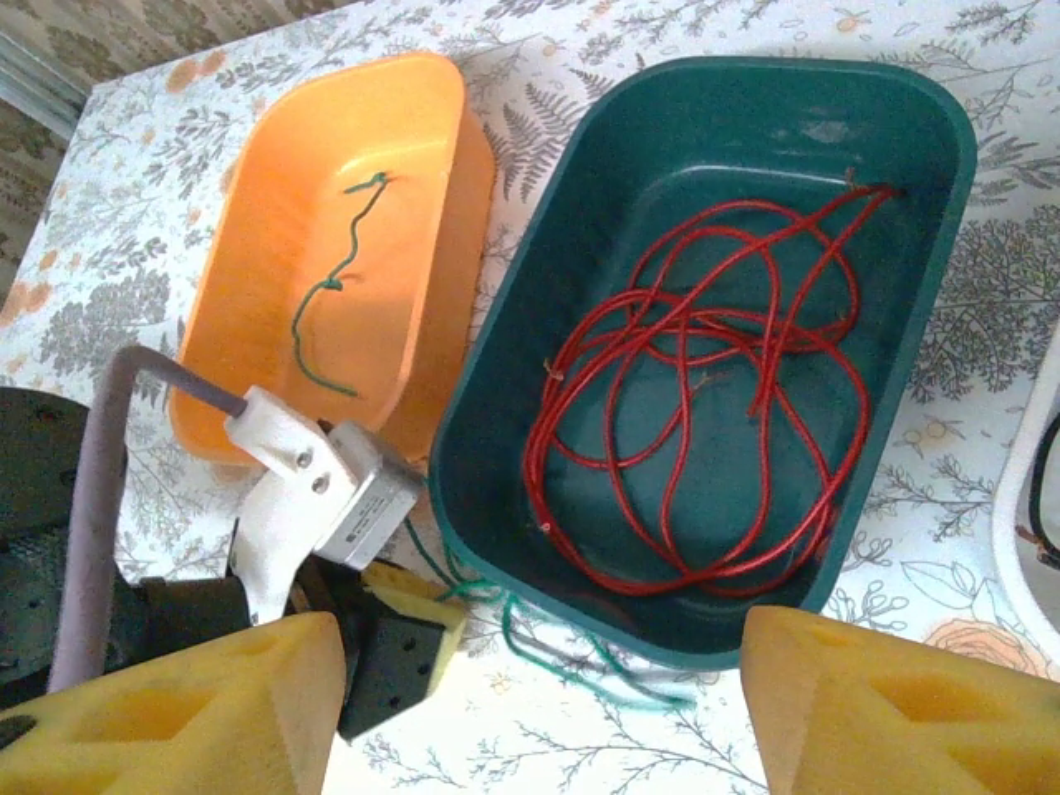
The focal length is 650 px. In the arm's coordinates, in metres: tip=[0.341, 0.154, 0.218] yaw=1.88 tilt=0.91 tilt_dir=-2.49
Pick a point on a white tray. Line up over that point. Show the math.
White tray: pixel (1014, 482)
Going straight down, the gripper lands at: (709, 653)
Error right in the picture ≈ 0.105 m
Error up in the picture ≈ 0.053 m
Picture right, in the arm's axes = (cos(yaw), sin(yaw)) = (cos(1.88), sin(1.88)) = (-0.304, 0.953)
Picture up, in the arm's axes = (-sin(yaw), cos(yaw)) = (-0.953, -0.304)
Move = error right · picture right + error up · picture up = 0.105 · (-0.304, 0.953) + 0.053 · (-0.953, -0.304) = (-0.082, 0.084) m
New position = tip + move = (0.341, 0.154) + (-0.082, 0.084) = (0.259, 0.238) m
Length of the move = √((-0.082)² + 0.084²) = 0.117 m
Lined up before the move (within 0.02 m)? 0.117 ≥ 0.02, so no
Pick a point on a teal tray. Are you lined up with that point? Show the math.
Teal tray: pixel (729, 100)
Going straight down, the gripper lands at: (709, 653)
Error right in the picture ≈ 0.036 m
Error up in the picture ≈ 0.236 m
Picture right, in the arm's axes = (cos(yaw), sin(yaw)) = (cos(1.88), sin(1.88)) = (-0.304, 0.953)
Picture up, in the arm's axes = (-sin(yaw), cos(yaw)) = (-0.953, -0.304)
Move = error right · picture right + error up · picture up = 0.036 · (-0.304, 0.953) + 0.236 · (-0.953, -0.304) = (-0.236, -0.037) m
New position = tip + move = (0.341, 0.154) + (-0.236, -0.037) = (0.105, 0.117) m
Length of the move = √((-0.236)² + (-0.037)²) = 0.239 m
Lined up (within 0.02 m)? 0.239 ≥ 0.02, so no
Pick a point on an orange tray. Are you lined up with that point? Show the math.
Orange tray: pixel (414, 131)
Going straight down, the gripper lands at: (709, 653)
Error right in the picture ≈ -0.156 m
Error up in the picture ≈ 0.320 m
Picture right, in the arm's axes = (cos(yaw), sin(yaw)) = (cos(1.88), sin(1.88)) = (-0.304, 0.953)
Picture up, in the arm's axes = (-sin(yaw), cos(yaw)) = (-0.953, -0.304)
Move = error right · picture right + error up · picture up = -0.156 · (-0.304, 0.953) + 0.320 · (-0.953, -0.304) = (-0.258, -0.246) m
New position = tip + move = (0.341, 0.154) + (-0.258, -0.246) = (0.083, -0.092) m
Length of the move = √((-0.258)² + (-0.246)²) = 0.356 m
Lined up (within 0.02 m)? 0.356 ≥ 0.02, so no
